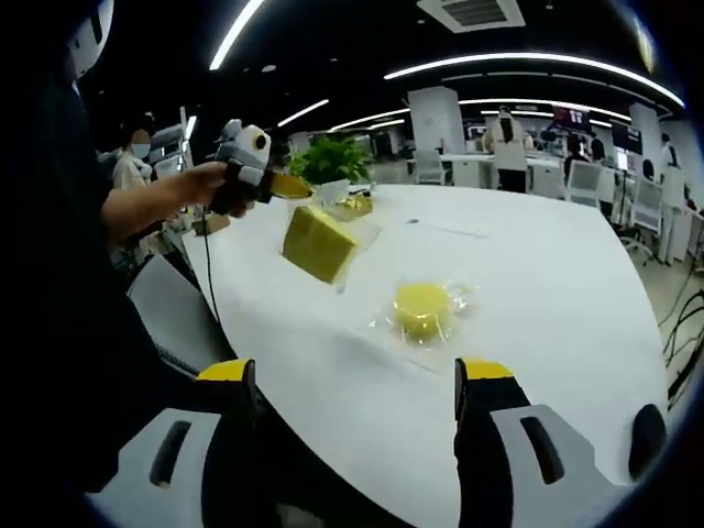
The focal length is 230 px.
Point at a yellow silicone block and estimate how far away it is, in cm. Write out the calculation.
Location: (319, 244)
Edge pixels: (302, 267), (333, 219)
Apparent span = √((333 − 302)² + (267 − 219)²) = 57 px
Actual span ≈ 6.6 cm
Depth = focal length × actual span ÷ apparent span = 230 × 6.6 ÷ 57 = 26.6 cm
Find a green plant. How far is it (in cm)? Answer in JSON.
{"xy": [331, 160], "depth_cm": 88.7}
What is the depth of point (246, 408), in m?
0.069
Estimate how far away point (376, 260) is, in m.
0.521
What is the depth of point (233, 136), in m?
0.278
